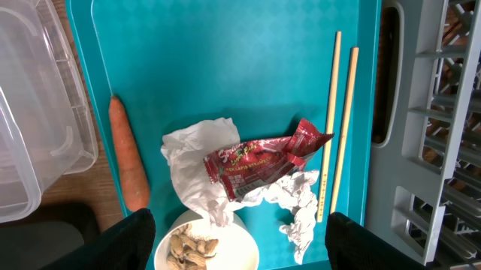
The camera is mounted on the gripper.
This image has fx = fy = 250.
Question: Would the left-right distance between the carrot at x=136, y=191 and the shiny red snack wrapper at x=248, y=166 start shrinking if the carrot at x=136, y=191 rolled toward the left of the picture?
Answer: No.

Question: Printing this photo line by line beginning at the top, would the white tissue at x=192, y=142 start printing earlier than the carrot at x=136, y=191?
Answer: Yes.

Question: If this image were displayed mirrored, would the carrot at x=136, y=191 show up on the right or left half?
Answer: Right.

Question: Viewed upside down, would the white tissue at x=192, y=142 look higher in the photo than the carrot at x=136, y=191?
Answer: No.

